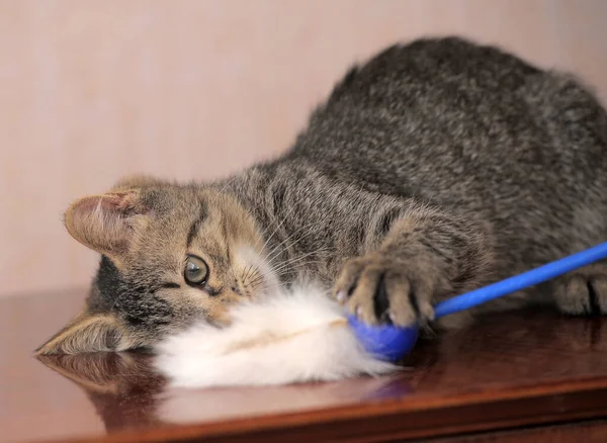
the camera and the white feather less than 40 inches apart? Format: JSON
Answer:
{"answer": true}
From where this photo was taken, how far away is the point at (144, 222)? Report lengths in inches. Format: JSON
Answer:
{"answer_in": 26.4}
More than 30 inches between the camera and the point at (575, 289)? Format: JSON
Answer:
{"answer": false}
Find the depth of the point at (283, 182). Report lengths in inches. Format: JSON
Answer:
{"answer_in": 28.4}
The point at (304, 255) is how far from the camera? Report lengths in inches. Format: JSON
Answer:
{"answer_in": 26.0}
